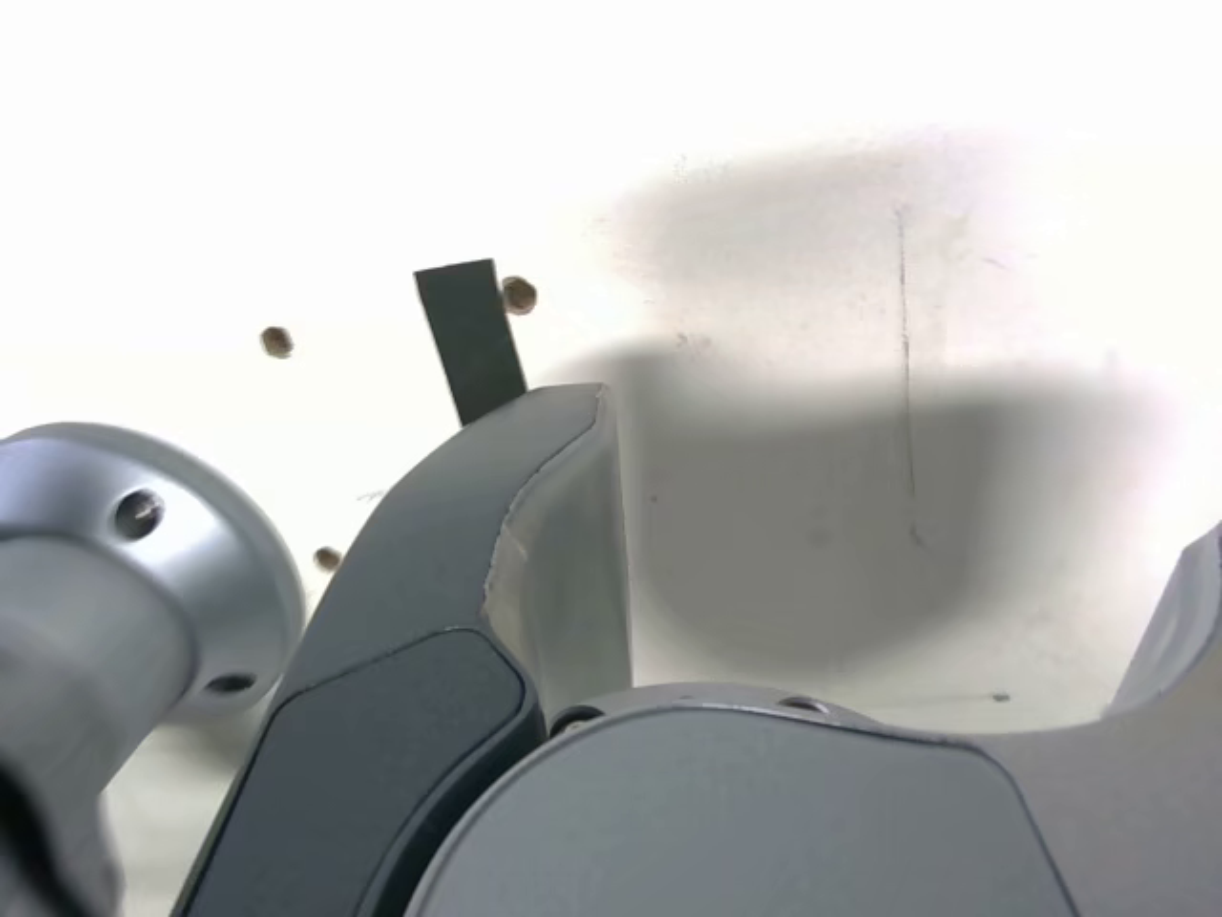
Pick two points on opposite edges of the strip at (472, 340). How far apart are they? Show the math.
Physical span ≈ 2.0 cm
Edges: (437, 350), (511, 330)
Apparent span = √((511 − 437)² + (350 − 330)²) = 77 px
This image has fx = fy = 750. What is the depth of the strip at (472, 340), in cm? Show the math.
Distance = focal length × physical span / apparent span = 750 × 2.0 / 77 = 19.5 cm
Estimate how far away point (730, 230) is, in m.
0.167
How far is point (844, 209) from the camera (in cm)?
16.2
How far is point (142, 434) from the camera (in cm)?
20.6
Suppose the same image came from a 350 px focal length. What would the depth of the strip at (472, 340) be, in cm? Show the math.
Distance = focal length × physical span / apparent span = 350 × 2.0 / 77 = 9.1 cm
